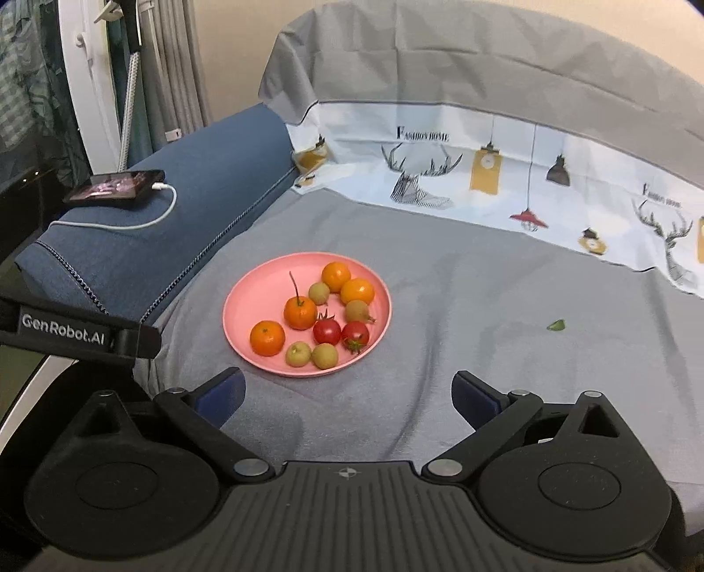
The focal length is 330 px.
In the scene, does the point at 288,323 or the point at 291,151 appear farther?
the point at 291,151

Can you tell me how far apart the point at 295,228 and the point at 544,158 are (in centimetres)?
54.2

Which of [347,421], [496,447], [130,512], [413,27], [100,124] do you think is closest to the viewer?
[130,512]

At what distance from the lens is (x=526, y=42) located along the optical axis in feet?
1.506

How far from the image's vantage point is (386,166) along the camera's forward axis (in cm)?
69.1

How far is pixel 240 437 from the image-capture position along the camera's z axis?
28.7 cm

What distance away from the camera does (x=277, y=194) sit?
63.5 cm

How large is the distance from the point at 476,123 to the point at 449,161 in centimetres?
10.3

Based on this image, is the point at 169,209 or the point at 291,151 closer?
the point at 169,209

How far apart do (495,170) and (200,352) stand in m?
0.643

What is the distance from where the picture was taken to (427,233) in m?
0.529

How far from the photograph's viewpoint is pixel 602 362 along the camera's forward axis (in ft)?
1.052

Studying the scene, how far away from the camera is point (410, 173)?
0.661 meters

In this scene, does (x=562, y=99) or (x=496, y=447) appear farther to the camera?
(x=562, y=99)

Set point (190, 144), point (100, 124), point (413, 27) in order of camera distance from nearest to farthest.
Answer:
point (190, 144), point (413, 27), point (100, 124)

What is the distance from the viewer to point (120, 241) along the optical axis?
309mm

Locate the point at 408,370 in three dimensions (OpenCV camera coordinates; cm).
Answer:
(6.1, 8.0, 34.0)

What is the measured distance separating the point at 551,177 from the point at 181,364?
2.465 ft

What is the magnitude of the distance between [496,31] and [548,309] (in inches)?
22.56

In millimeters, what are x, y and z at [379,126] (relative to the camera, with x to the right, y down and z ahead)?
(65, -370, 659)

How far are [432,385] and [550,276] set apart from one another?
28.5 cm

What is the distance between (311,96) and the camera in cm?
62.0

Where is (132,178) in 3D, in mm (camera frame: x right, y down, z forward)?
(-288, -154, 349)
